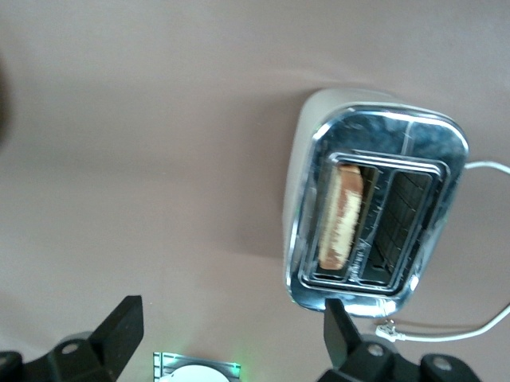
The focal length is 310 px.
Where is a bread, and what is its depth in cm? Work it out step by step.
Location: (343, 216)
Endpoints: (322, 213), (357, 221)
Apparent size = √((357 - 322)² + (221 - 213)²) = 36 px
True size ≈ 3.7 cm
Distance = focal length × true size / apparent size = 310 × 3.7 / 36 = 31.9 cm
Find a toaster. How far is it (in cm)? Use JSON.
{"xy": [374, 207], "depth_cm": 31.1}
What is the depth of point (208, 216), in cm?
52.9
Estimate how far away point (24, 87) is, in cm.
45.8
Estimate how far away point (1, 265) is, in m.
0.597
